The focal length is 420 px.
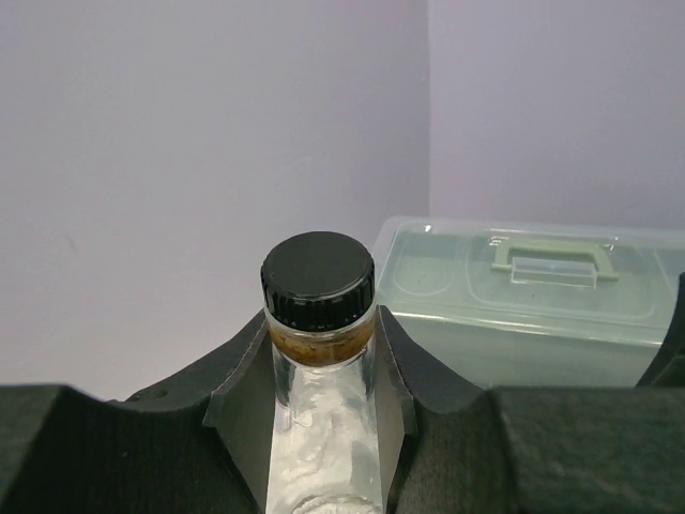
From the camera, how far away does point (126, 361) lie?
46.7 centimetres

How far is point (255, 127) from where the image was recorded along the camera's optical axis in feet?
1.57

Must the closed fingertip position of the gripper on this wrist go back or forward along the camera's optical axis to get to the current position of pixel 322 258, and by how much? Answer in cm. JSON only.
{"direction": "back", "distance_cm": 4.0}

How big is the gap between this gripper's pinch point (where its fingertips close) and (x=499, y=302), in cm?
30.6

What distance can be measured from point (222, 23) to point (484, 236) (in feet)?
1.19

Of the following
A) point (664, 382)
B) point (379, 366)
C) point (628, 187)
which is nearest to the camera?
point (379, 366)

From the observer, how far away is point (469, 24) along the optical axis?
0.58 metres

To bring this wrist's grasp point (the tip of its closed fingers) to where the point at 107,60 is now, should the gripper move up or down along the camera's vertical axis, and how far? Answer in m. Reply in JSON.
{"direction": "up", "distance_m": 0.191}

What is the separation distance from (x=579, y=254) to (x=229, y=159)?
40.0 centimetres

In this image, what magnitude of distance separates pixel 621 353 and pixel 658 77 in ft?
1.06

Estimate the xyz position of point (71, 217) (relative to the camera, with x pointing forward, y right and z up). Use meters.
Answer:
(0.378, -0.250, 0.040)

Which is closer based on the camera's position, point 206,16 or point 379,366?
point 379,366

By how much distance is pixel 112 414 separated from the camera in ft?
0.14

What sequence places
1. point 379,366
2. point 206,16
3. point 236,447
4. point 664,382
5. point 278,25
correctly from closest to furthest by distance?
point 236,447 → point 379,366 → point 664,382 → point 206,16 → point 278,25

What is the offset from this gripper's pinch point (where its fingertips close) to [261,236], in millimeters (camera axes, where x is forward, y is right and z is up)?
(390, -102, 52)

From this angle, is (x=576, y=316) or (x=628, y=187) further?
(x=628, y=187)

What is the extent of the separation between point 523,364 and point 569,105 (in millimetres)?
354

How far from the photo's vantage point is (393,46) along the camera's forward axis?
0.58 m

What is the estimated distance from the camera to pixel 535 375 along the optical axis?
41.3 cm

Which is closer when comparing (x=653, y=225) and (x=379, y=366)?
(x=379, y=366)

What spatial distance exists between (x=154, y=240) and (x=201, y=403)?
1.371 ft

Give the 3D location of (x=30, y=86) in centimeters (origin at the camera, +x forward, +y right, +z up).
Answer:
(32.6, -24.8, 13.8)

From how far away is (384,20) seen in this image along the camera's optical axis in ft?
1.82

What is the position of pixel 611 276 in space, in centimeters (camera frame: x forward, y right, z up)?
(42.0, 26.8, -1.5)

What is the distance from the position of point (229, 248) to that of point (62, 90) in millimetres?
230

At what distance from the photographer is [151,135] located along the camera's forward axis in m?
0.40

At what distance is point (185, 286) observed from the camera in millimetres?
487
